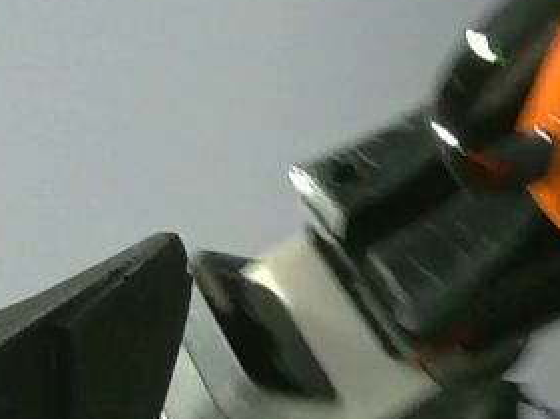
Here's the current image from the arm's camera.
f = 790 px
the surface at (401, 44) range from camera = 55.7 centimetres
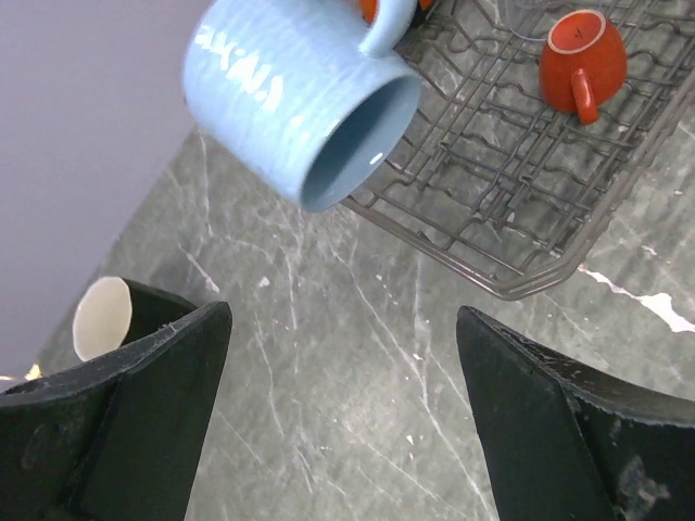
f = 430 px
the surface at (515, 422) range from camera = 10.4 centimetres
